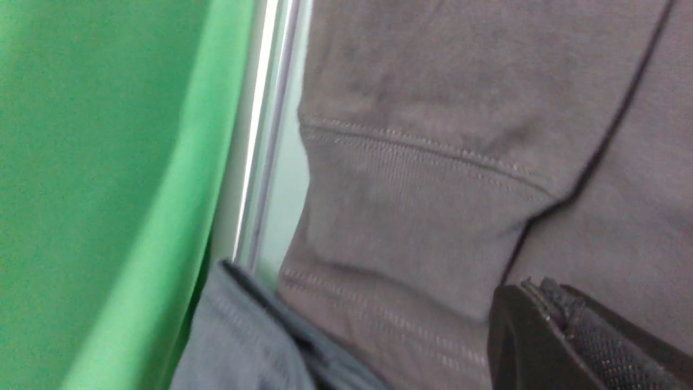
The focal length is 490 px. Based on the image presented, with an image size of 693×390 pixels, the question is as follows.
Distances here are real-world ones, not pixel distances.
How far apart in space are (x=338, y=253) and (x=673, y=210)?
11.5 centimetres

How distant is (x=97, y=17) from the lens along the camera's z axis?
0.173m

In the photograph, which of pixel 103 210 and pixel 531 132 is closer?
pixel 531 132

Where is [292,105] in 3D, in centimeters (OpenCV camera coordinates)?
(-2.3, -4.0, 20.2)

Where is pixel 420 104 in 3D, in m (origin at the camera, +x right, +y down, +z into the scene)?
(0.025, -0.034, 0.171)

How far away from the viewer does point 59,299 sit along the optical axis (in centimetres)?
19.6

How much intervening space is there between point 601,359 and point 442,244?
87 mm

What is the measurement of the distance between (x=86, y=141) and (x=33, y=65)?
0.032 metres

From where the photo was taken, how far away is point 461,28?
0.159 meters

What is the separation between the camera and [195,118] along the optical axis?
0.214 meters

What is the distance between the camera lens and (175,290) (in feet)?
0.741

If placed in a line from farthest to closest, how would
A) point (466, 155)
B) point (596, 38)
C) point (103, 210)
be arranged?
point (103, 210)
point (466, 155)
point (596, 38)

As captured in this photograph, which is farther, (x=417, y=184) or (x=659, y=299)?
(x=417, y=184)

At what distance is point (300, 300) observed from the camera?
0.704ft

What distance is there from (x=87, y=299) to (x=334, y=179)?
0.115 metres

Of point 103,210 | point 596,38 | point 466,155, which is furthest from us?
point 103,210

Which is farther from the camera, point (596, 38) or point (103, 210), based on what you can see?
point (103, 210)

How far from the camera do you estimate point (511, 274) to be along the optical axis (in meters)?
0.163

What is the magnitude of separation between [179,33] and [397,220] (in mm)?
116

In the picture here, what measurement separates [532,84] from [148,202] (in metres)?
0.159

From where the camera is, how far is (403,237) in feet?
0.599

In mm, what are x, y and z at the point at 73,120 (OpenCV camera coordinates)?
(-99, -29, 178)

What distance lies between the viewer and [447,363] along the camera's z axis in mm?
181
